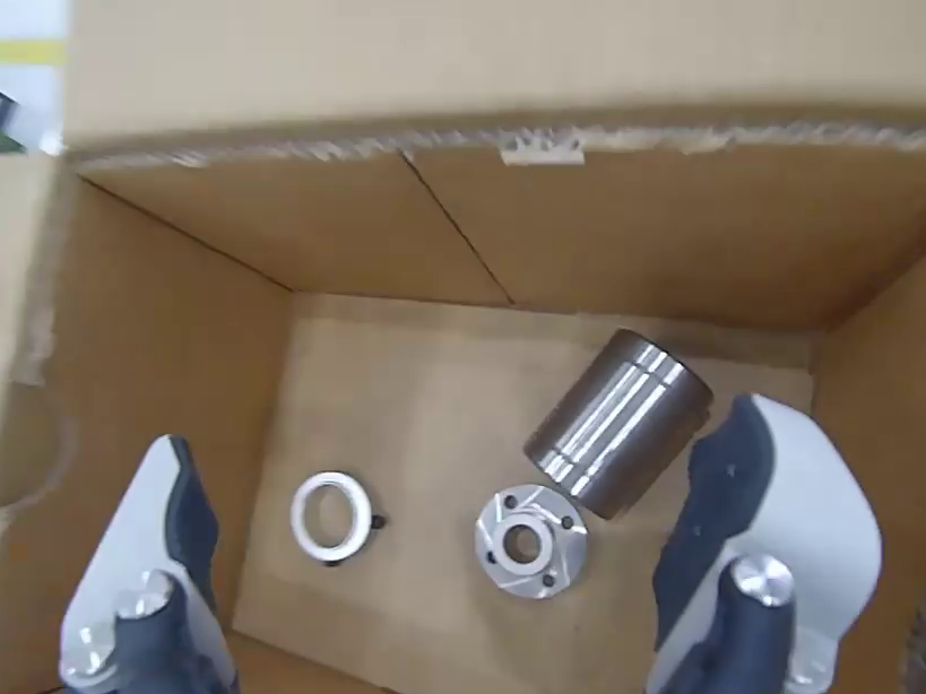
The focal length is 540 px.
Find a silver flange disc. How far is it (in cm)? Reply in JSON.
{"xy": [531, 535], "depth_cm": 27.3}
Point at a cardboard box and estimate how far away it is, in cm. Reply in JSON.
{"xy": [808, 71], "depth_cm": 10.8}
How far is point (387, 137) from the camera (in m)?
0.154
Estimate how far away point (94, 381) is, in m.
0.227
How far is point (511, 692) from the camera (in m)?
0.273
